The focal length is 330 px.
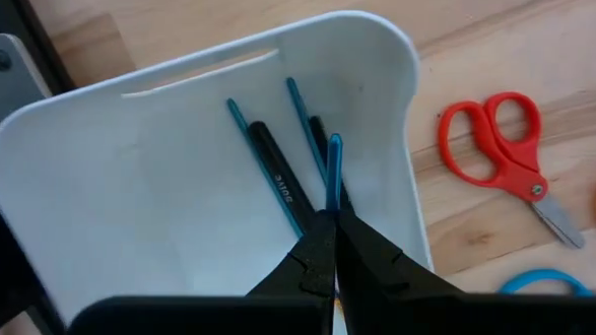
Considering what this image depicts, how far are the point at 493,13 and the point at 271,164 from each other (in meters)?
0.142

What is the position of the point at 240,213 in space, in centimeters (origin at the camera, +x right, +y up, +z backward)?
(-3.3, -2.7, -19.1)

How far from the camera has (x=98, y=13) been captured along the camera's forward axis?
0.541 ft

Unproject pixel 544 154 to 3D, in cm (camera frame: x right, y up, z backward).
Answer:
(14.5, 0.7, -18.9)

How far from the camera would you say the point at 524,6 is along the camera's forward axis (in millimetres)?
170

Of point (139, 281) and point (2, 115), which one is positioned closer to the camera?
point (2, 115)

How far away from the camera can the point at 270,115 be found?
0.178 meters

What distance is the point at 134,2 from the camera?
0.164 meters

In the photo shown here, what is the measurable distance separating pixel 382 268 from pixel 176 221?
153mm

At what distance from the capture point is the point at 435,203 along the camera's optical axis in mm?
195

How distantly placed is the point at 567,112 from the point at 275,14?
172 millimetres

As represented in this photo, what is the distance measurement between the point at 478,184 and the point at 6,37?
0.243 meters

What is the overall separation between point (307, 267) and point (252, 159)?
4.80 inches

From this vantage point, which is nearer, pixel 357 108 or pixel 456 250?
pixel 357 108

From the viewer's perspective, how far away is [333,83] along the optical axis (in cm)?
17.5

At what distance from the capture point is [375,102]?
172mm

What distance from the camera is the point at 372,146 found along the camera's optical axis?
0.599 feet

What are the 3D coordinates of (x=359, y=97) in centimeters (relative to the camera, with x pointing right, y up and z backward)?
(3.3, 3.7, -17.6)

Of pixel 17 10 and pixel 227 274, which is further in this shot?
pixel 227 274

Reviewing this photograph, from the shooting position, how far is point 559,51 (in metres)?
0.176

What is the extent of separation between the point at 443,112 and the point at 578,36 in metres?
0.082
